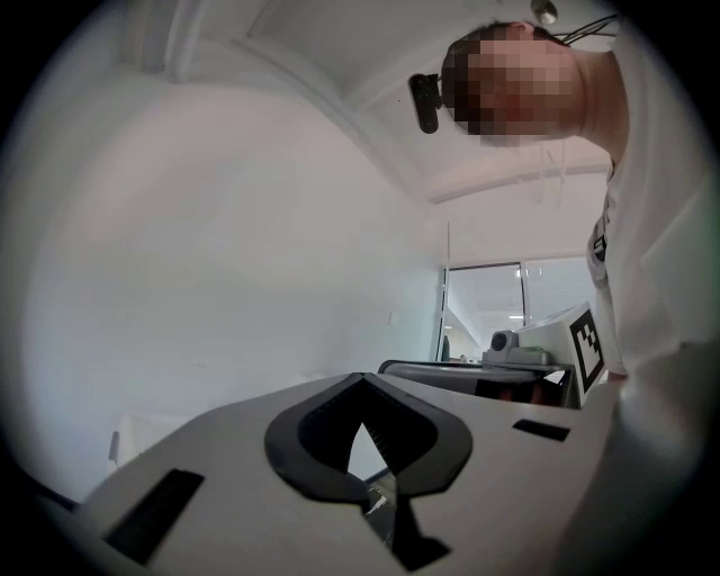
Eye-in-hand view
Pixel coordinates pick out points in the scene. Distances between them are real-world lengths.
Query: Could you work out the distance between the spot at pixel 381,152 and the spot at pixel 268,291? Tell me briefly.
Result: approx 171.7 centimeters
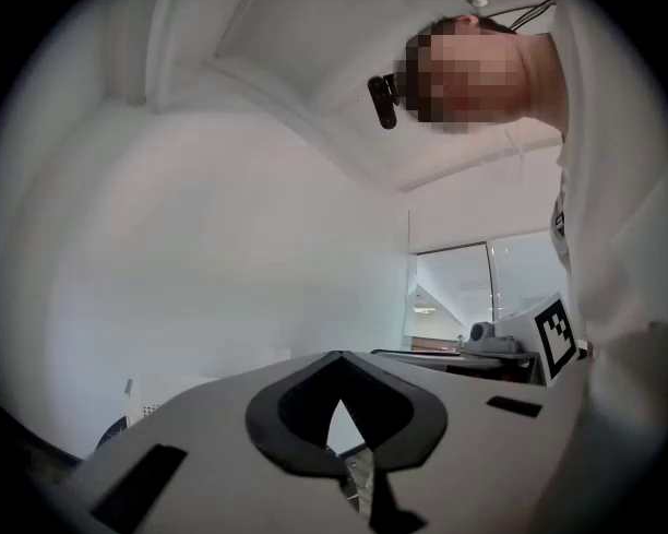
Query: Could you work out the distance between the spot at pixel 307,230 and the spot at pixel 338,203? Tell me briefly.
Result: approx 43.2 centimeters
